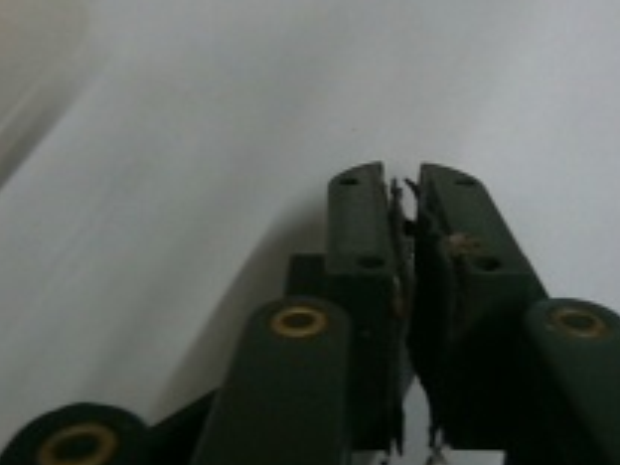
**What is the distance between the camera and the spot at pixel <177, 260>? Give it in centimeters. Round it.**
Maybe 11 cm.

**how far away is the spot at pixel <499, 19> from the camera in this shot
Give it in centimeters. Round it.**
13 cm.

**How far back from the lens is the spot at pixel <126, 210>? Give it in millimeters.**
Estimated at 111 mm.

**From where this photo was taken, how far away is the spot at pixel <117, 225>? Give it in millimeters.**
It's roughly 111 mm from the lens.

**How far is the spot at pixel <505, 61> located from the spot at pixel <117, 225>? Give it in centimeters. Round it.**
Straight line: 8 cm.

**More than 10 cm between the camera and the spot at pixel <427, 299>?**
Nope.

